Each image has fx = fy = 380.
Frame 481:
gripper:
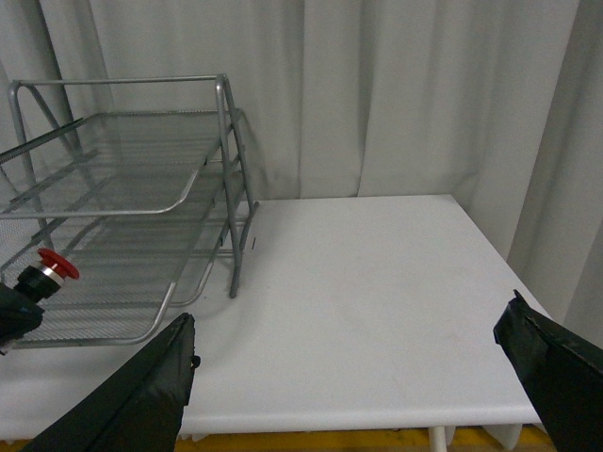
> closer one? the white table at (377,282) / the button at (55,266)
button
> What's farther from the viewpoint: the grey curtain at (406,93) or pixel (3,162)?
grey curtain at (406,93)
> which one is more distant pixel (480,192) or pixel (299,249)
pixel (480,192)
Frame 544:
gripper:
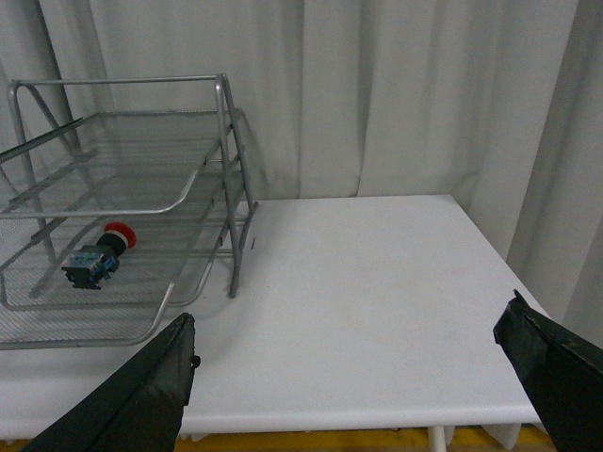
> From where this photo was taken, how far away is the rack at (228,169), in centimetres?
49.8
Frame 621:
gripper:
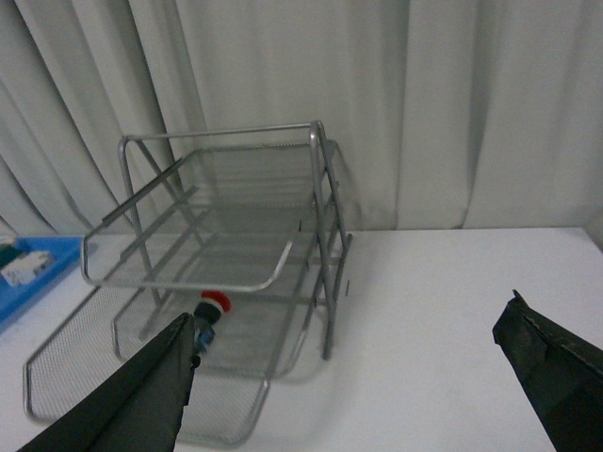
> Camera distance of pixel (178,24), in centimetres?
52.9
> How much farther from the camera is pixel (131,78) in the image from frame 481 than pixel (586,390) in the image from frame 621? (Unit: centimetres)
53.0
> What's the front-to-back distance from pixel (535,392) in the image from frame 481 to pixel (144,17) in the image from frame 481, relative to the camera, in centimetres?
47.1
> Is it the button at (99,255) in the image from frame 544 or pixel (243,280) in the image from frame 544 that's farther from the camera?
pixel (243,280) in the image from frame 544
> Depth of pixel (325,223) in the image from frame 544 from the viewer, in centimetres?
66.1
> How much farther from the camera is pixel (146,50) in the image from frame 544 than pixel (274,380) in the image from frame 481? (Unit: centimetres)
19.4
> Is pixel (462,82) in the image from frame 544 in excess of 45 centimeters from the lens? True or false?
True
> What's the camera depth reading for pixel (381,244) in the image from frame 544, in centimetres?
60.4
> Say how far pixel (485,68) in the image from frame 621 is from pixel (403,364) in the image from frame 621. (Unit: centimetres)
39.9
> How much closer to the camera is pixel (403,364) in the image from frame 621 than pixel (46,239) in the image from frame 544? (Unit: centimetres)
7.6
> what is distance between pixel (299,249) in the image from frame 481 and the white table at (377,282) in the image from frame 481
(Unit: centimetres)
13.9
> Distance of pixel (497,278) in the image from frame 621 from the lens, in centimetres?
54.7
